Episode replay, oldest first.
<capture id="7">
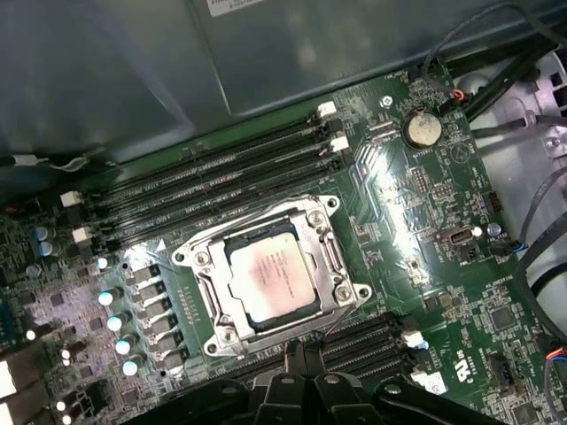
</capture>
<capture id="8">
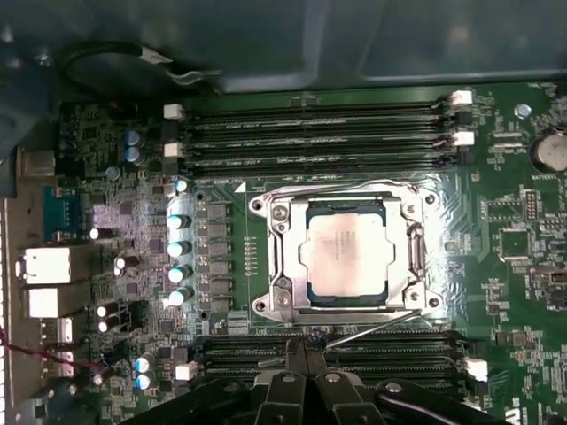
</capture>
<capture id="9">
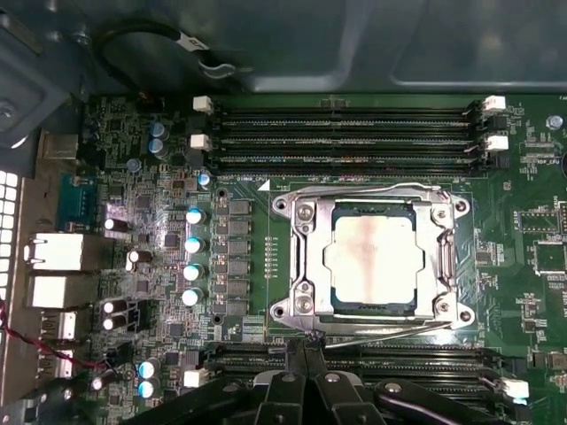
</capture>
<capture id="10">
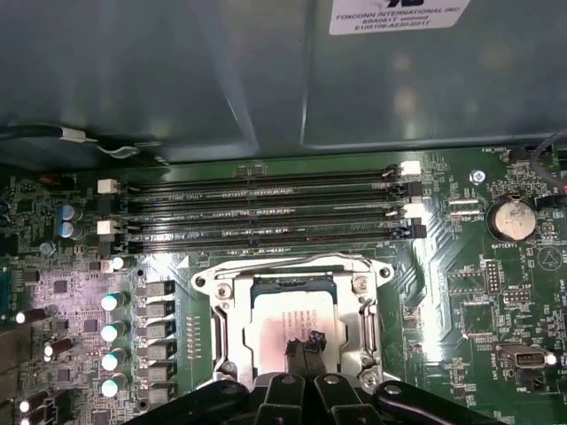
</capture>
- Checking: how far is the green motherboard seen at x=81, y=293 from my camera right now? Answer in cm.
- Maybe 18.4cm.
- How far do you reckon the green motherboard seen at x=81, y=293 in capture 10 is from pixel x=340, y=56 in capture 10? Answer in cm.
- They're about 17.3cm apart.
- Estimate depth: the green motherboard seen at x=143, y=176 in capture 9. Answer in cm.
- The depth is 19.5cm.
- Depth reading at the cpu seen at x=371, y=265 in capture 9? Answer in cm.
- The cpu seen at x=371, y=265 in capture 9 sits about 17.6cm away.
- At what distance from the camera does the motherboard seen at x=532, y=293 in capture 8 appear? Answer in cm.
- About 19.0cm.
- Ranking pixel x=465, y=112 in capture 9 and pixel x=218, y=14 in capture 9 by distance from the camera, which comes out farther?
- It would be pixel x=465, y=112 in capture 9.
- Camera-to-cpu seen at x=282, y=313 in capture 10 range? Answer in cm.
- Approximately 17.3cm.
